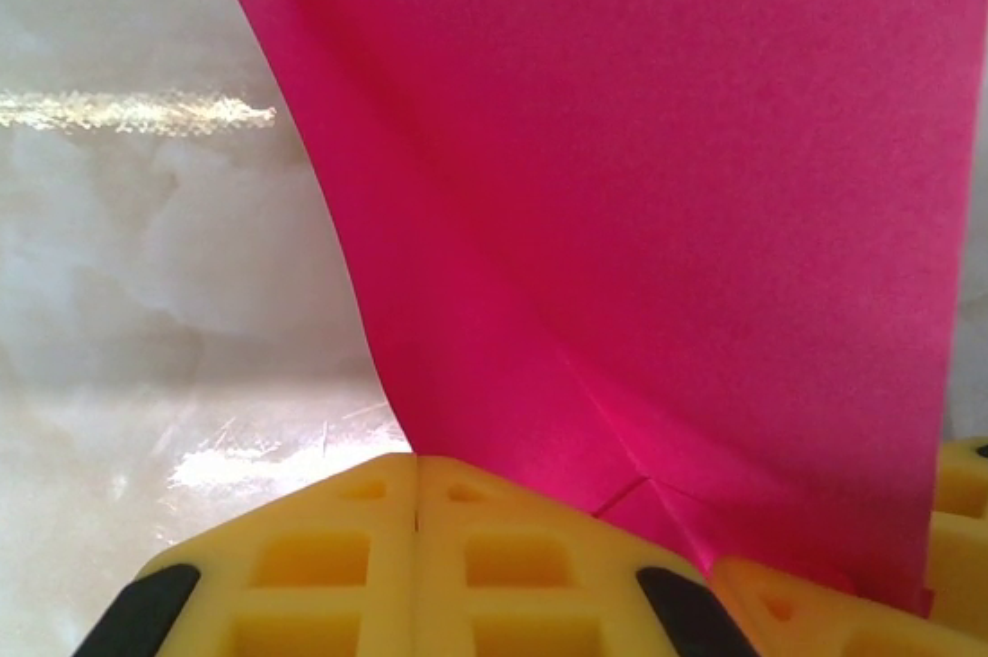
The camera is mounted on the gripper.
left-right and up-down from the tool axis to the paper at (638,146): right 3.0 cm, then up 4.0 cm
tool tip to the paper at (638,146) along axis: 2.4 cm
